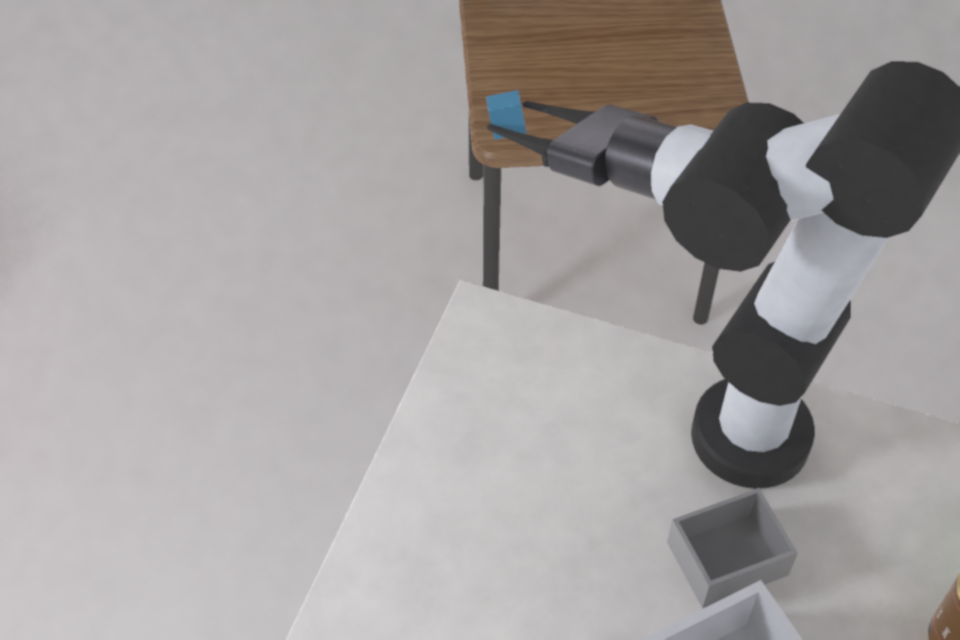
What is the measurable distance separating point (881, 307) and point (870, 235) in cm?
142.2

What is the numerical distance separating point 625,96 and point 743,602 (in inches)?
40.97

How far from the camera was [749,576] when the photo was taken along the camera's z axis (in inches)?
52.81

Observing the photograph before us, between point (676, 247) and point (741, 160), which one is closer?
point (741, 160)

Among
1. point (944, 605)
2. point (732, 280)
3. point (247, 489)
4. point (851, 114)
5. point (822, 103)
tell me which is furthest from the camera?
point (822, 103)

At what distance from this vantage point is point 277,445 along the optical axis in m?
2.273

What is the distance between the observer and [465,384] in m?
1.524

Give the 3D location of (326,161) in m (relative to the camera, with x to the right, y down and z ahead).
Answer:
(-0.303, -0.313, 2.673)

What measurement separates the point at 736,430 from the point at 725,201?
1.302 feet

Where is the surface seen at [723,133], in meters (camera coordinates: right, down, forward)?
(0.203, -0.155, 1.126)

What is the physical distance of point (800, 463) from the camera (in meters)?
1.430

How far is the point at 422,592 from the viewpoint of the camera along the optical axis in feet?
4.491

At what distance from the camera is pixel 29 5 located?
116.43 inches

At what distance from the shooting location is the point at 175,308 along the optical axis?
2449 mm

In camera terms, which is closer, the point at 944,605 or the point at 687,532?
the point at 944,605

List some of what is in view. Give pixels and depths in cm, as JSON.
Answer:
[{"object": "tray", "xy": [731, 546], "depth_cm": 139.8}]

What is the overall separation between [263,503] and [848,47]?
5.213 ft

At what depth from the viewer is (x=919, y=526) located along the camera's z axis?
1.416 m
